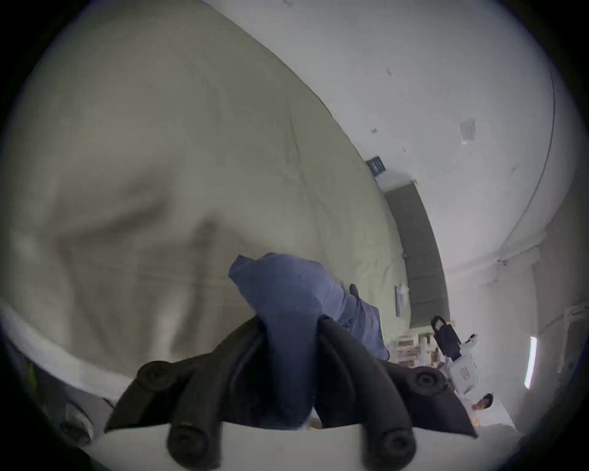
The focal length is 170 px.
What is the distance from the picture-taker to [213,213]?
0.164m

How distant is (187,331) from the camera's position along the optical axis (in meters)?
0.114

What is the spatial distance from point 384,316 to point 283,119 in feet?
2.306

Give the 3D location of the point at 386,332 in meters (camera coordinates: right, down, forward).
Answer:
(0.350, 0.368, 0.540)

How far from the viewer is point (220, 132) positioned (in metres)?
0.191

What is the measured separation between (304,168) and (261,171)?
0.131 metres

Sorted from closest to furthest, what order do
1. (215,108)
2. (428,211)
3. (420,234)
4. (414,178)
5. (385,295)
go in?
(215,108), (385,295), (420,234), (414,178), (428,211)

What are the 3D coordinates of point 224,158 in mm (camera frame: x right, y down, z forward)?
(-86, -96, 189)

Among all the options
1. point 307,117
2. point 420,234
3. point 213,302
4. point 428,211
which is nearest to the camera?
point 213,302

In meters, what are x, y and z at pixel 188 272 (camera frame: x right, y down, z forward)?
(-0.093, 0.032, 0.131)

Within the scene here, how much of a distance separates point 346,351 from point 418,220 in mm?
1384

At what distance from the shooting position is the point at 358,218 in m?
0.537

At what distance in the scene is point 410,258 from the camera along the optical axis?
1.033 metres

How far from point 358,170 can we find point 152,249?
916 millimetres

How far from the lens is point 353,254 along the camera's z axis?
1.395 ft

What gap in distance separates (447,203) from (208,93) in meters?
2.253

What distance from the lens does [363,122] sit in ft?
3.045

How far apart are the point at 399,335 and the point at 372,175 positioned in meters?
1.162

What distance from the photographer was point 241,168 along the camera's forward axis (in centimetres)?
20.7

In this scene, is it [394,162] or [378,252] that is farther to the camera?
[394,162]

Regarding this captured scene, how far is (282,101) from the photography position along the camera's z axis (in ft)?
1.206

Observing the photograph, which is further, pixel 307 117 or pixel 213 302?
pixel 307 117

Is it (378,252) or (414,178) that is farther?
(414,178)
